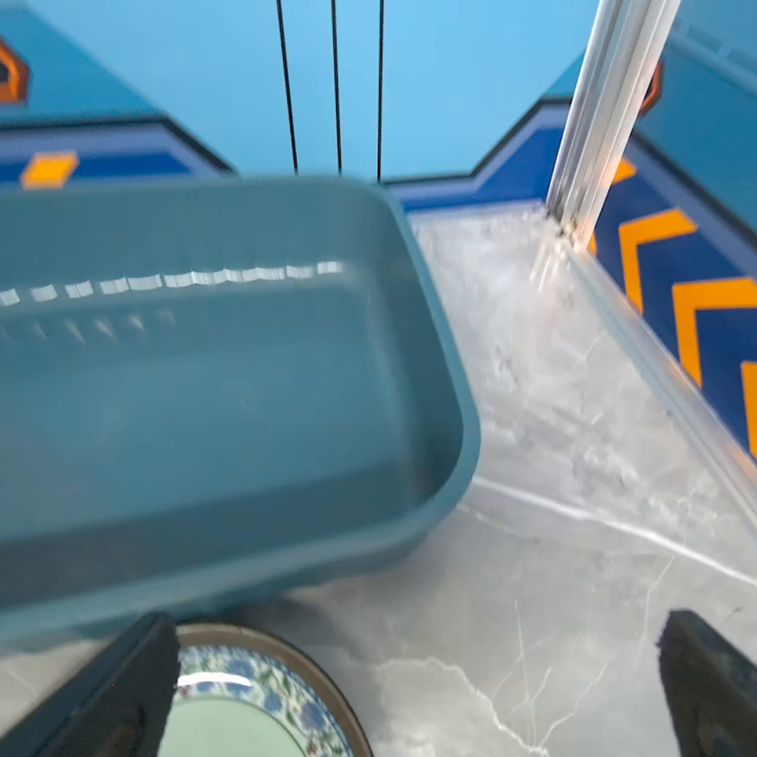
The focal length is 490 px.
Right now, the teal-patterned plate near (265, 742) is 15.2cm from the gripper tips.
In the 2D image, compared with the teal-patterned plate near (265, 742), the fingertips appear higher.
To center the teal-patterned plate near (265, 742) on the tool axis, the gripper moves 5.9cm left and 13.1cm down.
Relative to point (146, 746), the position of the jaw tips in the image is higher.
